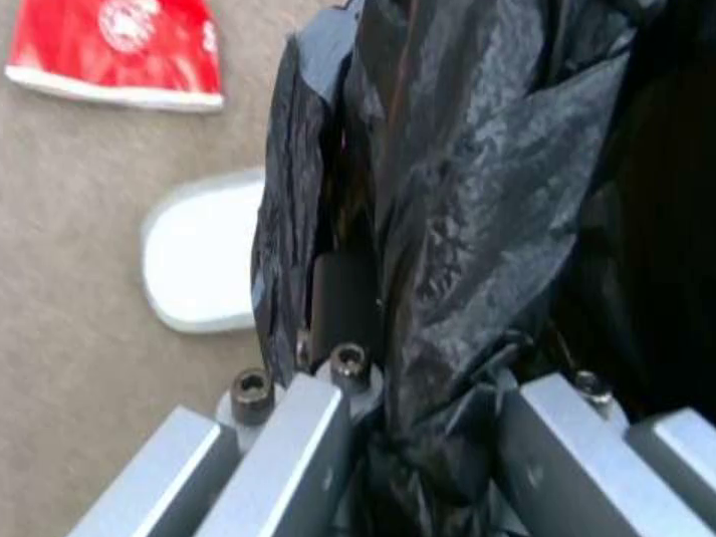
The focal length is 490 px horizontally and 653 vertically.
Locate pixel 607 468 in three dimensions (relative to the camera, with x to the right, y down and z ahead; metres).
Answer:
(0.041, 0.025, 0.083)

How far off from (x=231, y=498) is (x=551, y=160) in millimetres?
75

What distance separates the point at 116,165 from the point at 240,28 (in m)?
0.15

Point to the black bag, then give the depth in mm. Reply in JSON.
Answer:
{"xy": [501, 131], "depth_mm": 94}

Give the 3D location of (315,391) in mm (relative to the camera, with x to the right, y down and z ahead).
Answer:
(-9, 19, 99)

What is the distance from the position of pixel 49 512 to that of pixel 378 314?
0.30 metres

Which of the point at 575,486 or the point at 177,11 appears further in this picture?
the point at 177,11

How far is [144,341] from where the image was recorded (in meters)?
0.36

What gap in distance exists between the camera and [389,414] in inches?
4.08

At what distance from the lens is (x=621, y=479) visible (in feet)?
0.27

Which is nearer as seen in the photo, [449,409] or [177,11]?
[449,409]

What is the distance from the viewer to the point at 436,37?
0.10 metres

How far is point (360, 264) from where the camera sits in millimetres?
129

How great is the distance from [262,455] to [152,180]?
0.35m

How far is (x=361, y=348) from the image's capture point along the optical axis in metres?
0.11

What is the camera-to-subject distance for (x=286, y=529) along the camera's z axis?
7.9 cm

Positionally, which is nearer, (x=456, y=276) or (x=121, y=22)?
(x=456, y=276)

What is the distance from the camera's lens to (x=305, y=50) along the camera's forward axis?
14.3 centimetres
